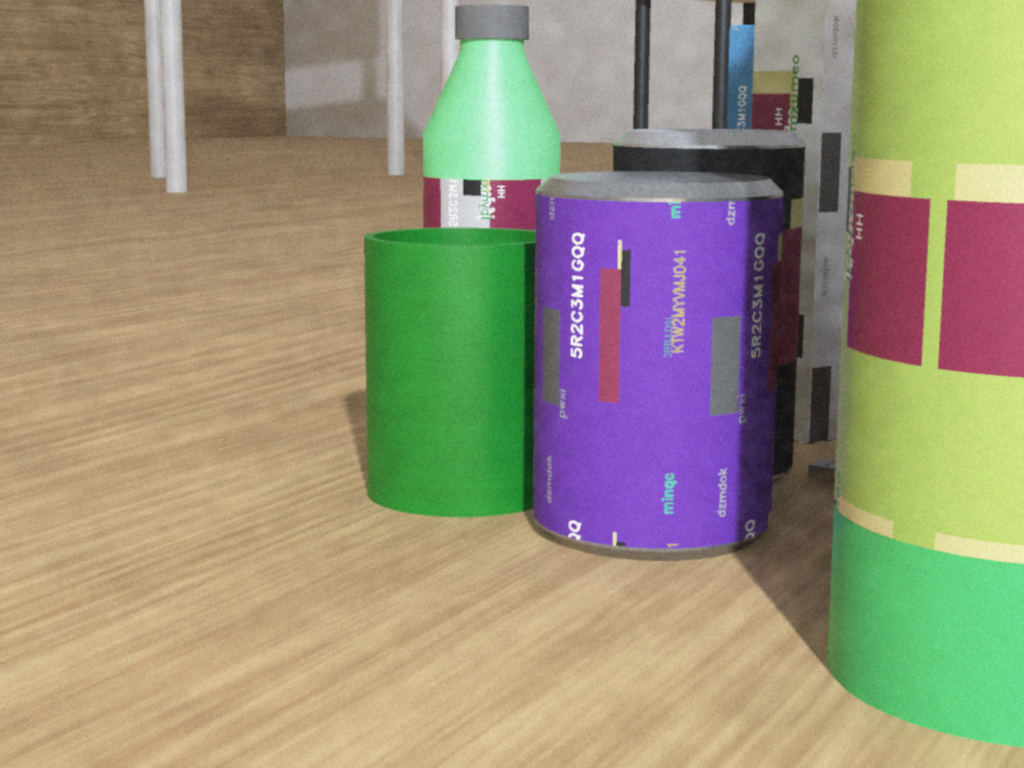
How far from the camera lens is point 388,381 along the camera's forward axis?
1.650 feet

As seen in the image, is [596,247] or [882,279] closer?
[882,279]

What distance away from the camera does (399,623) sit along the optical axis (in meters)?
0.401

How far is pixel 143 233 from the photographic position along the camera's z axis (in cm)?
148.7

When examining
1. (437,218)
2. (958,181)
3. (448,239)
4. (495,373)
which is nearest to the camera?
(958,181)

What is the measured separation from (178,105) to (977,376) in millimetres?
1864

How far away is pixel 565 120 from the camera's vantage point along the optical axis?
14.008 feet

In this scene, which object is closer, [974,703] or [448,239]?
[974,703]

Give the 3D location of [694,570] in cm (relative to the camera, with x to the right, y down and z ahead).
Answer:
(5.2, 5.4, 44.7)

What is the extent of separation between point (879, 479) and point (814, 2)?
0.959 ft

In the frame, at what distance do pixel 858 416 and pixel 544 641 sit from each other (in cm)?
9.9

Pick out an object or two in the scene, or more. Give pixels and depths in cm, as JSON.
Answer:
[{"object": "mug", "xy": [450, 370], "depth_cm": 49.3}]

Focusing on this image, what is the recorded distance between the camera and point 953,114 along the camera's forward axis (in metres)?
0.314

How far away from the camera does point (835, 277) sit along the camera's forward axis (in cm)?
60.0

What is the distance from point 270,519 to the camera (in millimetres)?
498

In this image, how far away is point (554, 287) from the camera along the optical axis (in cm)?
45.5

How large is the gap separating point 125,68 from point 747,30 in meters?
3.651

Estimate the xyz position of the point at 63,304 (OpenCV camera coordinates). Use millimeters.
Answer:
(-287, -51, 993)
